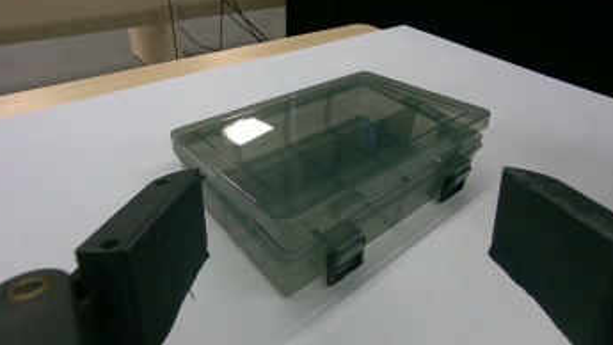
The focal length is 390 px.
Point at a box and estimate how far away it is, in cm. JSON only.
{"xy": [331, 157], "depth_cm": 28.8}
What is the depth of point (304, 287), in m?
0.22
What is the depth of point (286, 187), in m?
0.27
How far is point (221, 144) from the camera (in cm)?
29.5
